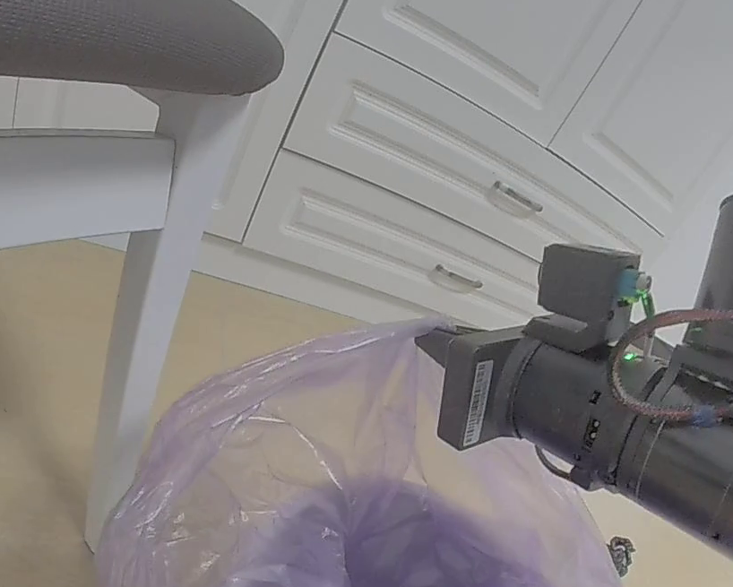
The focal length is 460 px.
Along the depth axis, the surface at (520, 219) lies beyond the surface at (322, 65) by 8in.
Along the depth axis, the surface at (417, 139) lies beyond the surface at (633, 453) by 22in.
Along the depth axis, the surface at (695, 556) lies beyond the surface at (238, 83) by 29in.
The distance of the surface at (290, 13) from the surface at (238, 83) is about 21in.
The surface at (290, 13) is at a depth of 23in.
